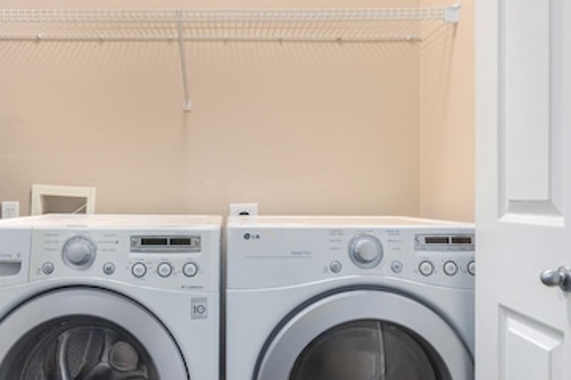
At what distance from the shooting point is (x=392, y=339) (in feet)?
4.08

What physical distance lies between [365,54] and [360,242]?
3.46 feet

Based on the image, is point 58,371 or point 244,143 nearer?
point 58,371

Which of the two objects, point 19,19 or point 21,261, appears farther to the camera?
point 19,19

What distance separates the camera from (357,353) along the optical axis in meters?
1.25

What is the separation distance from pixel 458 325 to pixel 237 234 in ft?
2.02

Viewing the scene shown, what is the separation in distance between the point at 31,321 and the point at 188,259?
0.43m

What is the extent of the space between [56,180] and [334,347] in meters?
1.32

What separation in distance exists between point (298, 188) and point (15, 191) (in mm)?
1207

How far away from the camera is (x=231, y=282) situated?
1174mm

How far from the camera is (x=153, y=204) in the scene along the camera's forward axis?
73.0 inches

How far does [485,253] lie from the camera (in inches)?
44.8

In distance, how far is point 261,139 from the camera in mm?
1929

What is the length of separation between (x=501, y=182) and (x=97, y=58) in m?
1.57

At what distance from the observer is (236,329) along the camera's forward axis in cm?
116

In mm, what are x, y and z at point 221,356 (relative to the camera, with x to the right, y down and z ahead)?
(-182, 467, 1233)

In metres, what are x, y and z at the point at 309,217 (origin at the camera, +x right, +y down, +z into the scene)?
(0.08, 0.10, 1.74)

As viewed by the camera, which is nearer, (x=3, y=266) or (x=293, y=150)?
(x=3, y=266)

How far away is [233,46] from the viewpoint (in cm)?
191

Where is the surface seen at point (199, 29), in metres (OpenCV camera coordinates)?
(-0.37, -0.68, 1.87)

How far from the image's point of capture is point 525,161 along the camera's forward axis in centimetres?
101
